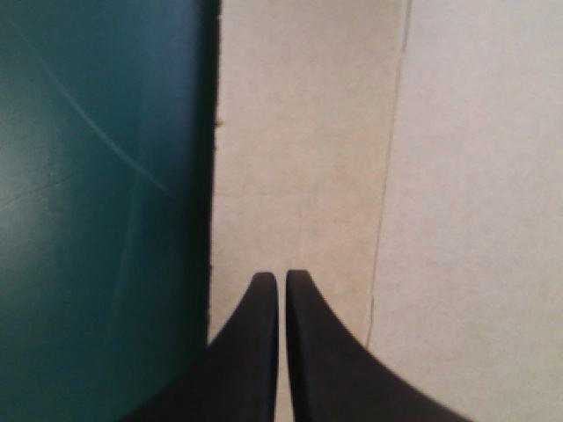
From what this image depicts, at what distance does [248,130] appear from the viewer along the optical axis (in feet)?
0.629

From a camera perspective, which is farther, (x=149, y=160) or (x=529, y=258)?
(x=529, y=258)

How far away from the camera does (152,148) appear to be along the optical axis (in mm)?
185

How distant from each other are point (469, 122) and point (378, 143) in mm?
50

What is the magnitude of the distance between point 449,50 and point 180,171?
14.0 centimetres

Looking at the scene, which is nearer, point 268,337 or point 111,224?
point 268,337

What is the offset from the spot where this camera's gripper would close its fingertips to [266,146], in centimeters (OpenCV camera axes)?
(-0.7, -5.1, 7.5)

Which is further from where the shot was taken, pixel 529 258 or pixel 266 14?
pixel 529 258

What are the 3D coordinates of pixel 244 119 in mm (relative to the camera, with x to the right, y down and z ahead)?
(-14, -31, 191)

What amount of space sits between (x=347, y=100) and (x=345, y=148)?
0.072ft

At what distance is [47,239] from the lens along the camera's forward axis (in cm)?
18.0

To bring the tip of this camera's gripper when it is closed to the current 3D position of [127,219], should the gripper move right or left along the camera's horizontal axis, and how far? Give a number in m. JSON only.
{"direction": "left", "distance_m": 0.066}

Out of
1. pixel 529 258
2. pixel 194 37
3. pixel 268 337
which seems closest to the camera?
pixel 268 337

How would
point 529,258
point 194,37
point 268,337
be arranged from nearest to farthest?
point 268,337
point 194,37
point 529,258

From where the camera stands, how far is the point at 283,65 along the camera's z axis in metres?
0.192

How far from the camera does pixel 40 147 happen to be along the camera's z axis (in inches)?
6.89

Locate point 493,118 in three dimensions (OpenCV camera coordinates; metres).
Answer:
(0.110, -0.036, 0.224)

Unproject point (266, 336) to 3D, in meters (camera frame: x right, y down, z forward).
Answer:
(-0.002, 0.028, 0.084)

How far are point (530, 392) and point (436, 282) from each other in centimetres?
10.3

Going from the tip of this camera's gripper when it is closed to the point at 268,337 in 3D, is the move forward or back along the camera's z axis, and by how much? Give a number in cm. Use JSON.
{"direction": "back", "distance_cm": 3.6}

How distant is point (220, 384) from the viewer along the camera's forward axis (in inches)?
2.66

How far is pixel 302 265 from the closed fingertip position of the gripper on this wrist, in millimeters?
90

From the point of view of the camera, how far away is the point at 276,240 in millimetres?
203

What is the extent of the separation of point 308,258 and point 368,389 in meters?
0.144

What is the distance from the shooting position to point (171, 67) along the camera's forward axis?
0.183 m

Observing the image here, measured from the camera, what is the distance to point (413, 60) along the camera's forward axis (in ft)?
0.684

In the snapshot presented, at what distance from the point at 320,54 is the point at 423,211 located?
0.095m
